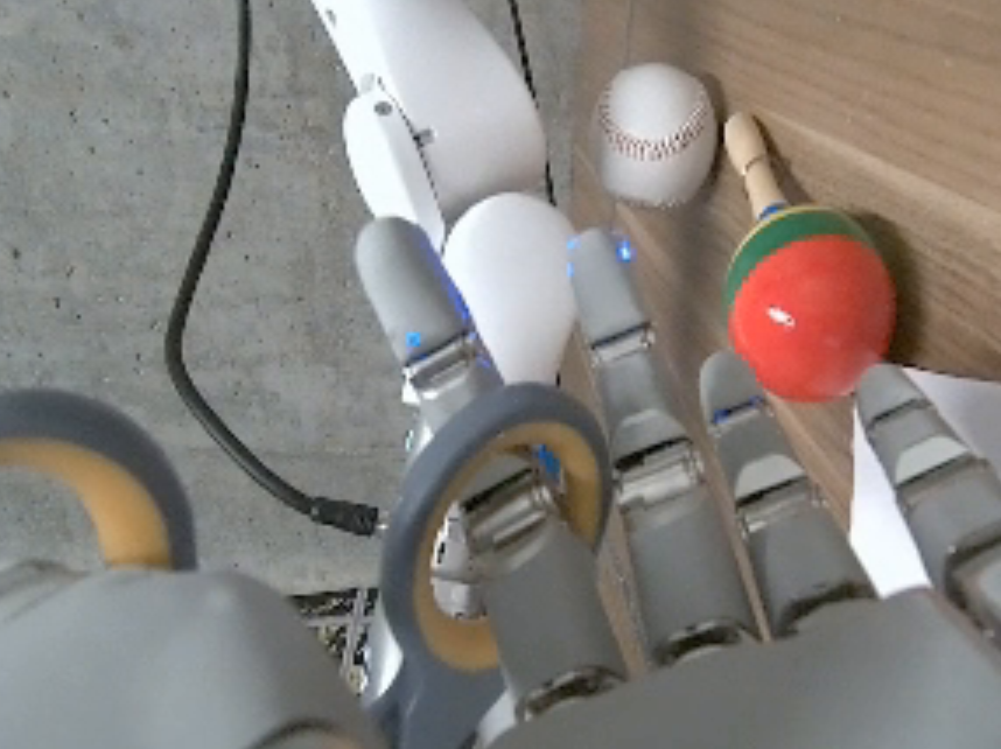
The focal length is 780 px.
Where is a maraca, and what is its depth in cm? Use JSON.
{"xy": [806, 274], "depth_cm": 24.4}
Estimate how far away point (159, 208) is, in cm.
80.9
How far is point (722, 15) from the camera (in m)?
0.42
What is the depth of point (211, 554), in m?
1.00
